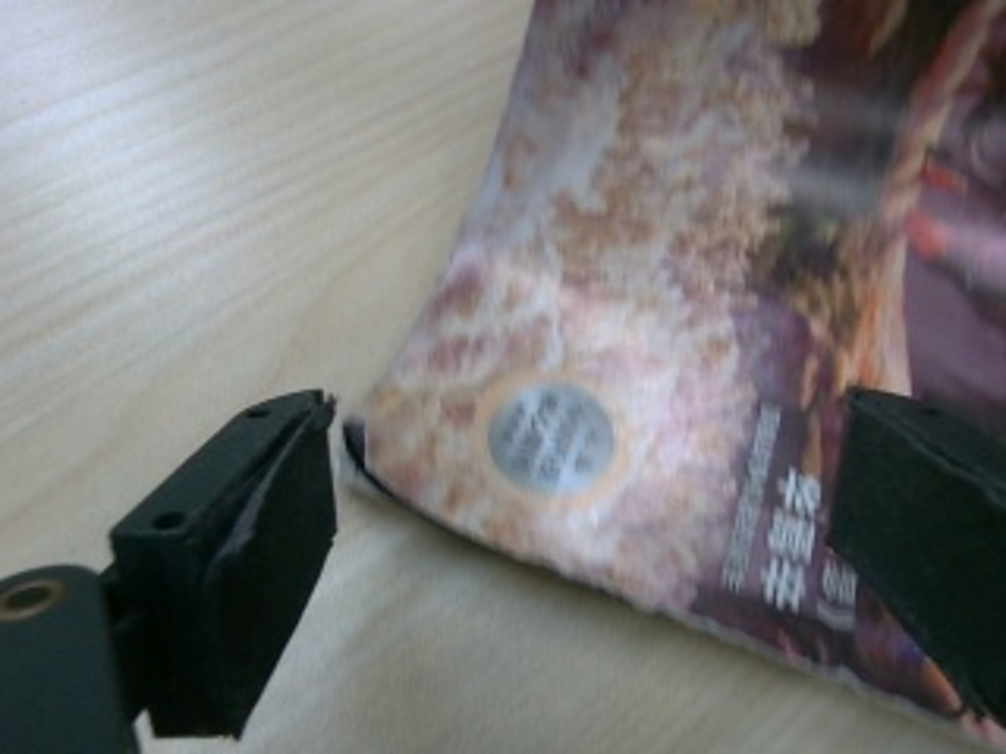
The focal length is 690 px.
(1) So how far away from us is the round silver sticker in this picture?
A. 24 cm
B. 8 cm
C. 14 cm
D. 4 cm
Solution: C. 14 cm
